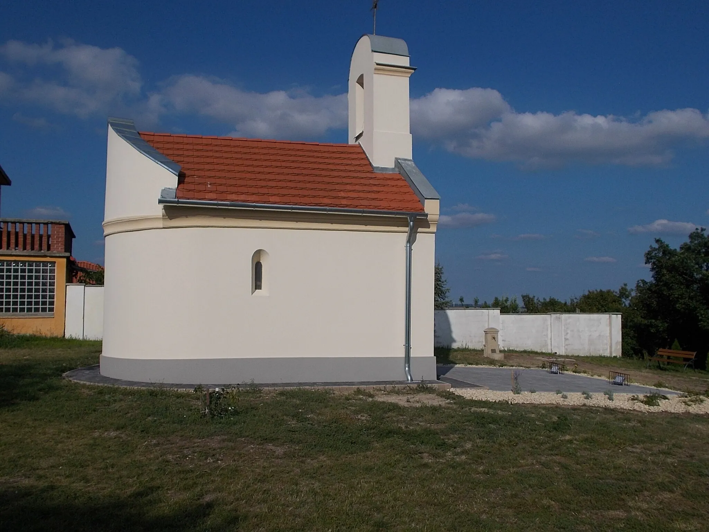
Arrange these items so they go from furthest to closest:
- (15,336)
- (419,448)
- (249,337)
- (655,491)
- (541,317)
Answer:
(541,317) → (15,336) → (249,337) → (419,448) → (655,491)

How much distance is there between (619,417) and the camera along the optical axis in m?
10.6

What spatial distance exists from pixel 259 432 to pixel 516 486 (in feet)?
12.2

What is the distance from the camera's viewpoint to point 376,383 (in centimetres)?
1280

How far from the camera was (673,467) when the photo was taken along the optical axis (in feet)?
25.1

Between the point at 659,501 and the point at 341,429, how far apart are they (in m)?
4.28

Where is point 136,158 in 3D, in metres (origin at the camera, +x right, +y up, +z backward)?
(-4.87, 2.41, -12.91)

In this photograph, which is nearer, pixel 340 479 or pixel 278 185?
pixel 340 479

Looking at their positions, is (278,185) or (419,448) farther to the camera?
(278,185)

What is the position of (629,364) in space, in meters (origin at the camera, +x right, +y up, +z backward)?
(10.67, -3.83, -22.38)

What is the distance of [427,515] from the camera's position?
5.82 meters

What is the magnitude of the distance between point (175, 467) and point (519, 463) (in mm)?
4375

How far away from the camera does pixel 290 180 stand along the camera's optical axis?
1361 centimetres

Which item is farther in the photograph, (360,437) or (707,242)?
(707,242)

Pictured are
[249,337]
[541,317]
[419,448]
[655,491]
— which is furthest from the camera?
[541,317]

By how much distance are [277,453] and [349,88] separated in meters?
12.7

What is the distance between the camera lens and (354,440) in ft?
27.1

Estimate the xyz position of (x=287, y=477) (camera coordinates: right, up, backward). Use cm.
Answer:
(-79, -249, -679)

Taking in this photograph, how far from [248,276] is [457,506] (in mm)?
7706

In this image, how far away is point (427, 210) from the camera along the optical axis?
44.4ft

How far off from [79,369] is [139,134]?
20.0ft

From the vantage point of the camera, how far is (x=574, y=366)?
65.2 ft

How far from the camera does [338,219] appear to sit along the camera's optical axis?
1309cm
